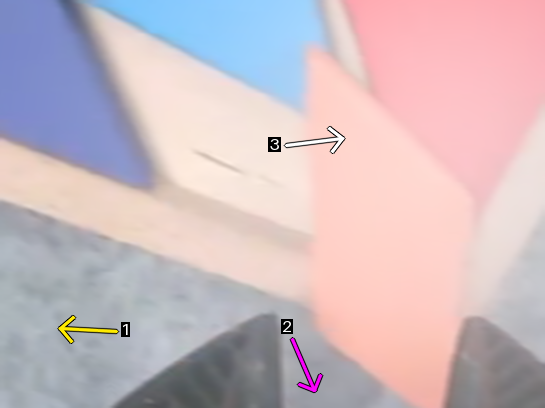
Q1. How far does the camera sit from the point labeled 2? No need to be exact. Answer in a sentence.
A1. The estimated depth of the point labeled 2 from the camera is 16 cm.

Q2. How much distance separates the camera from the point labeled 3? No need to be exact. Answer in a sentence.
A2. The distance between the lens and the point labeled 3 is 13 cm.

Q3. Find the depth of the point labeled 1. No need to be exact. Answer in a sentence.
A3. The point labeled 1 has a depth from the camera of 16 cm.

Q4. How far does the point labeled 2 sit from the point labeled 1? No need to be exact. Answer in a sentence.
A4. Measured in 3D, the distance from the point labeled 1 to the point labeled 2 is 5 cm.

